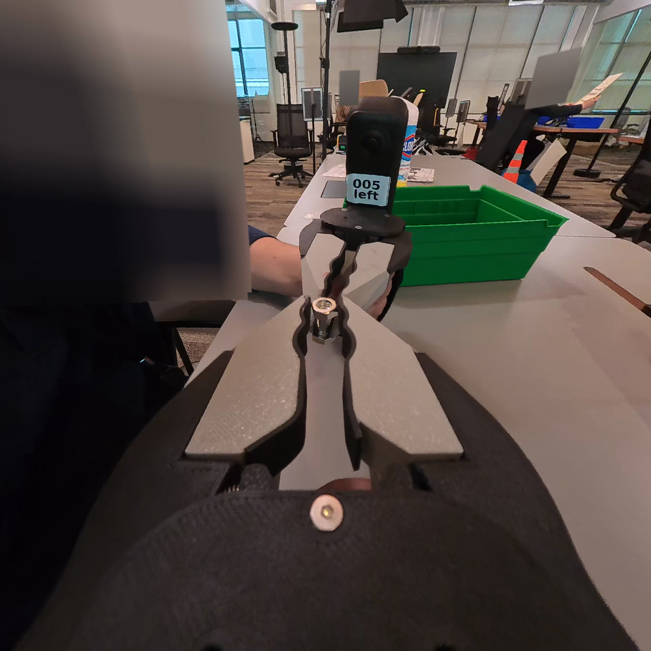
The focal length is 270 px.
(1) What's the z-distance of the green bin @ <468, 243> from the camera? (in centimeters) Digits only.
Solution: 39.1
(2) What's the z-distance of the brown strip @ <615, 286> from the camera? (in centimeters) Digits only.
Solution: 44.1
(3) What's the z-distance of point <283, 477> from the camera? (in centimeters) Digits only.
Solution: 21.5
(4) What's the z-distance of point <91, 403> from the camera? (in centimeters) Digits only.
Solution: 27.2
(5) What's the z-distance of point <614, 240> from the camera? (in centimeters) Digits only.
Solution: 59.1
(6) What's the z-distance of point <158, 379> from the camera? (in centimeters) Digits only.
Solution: 35.2
